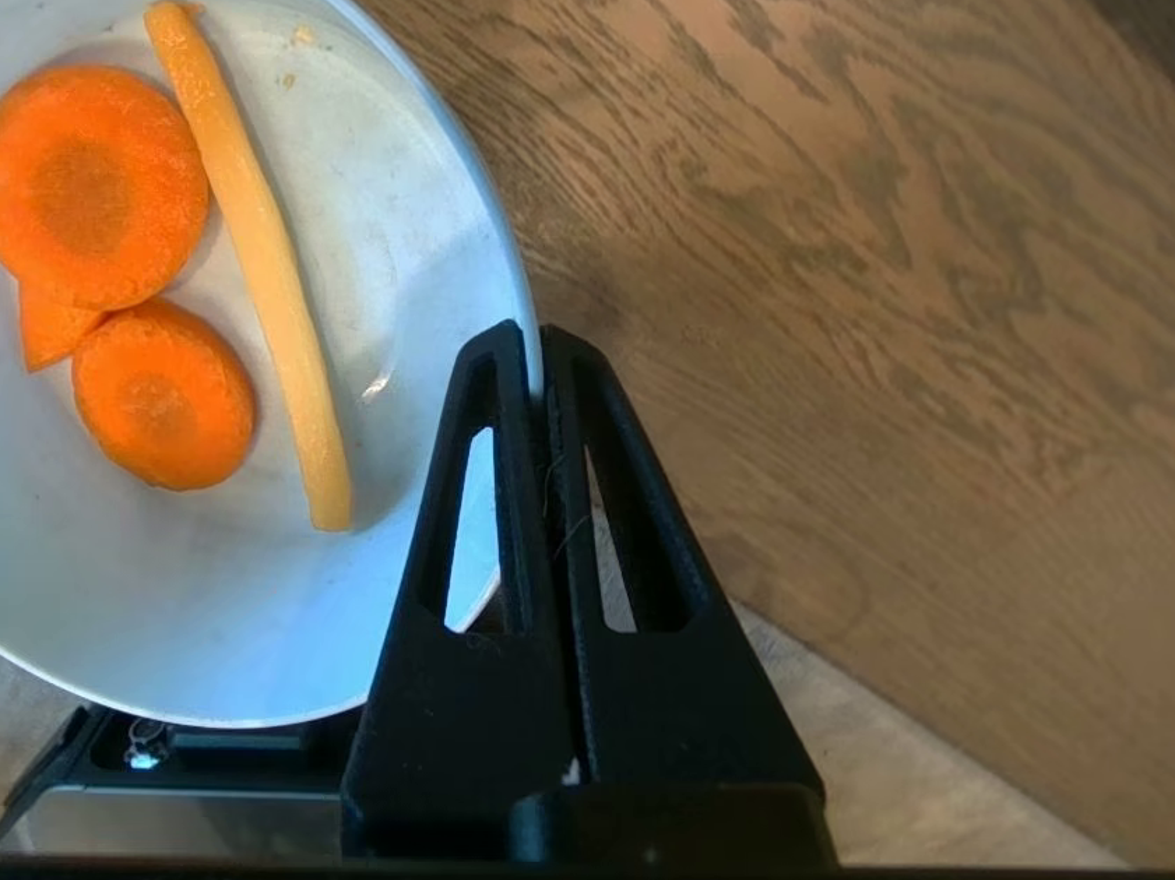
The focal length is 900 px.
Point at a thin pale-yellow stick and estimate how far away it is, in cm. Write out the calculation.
Position in the image: (185, 55)
Opposite edges: (174, 2), (350, 527)
Span in the image = √((350 - 174)² + (527 - 2)²) = 554 px
Real span ≈ 9.2 cm
Depth = focal length · real span / span in the image = 900 · 9.2 / 554 = 14.9 cm
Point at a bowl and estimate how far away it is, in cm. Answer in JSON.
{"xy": [172, 602], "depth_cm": 16.0}
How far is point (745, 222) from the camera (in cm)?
55.7
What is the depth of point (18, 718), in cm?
92.2
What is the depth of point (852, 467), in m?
0.637
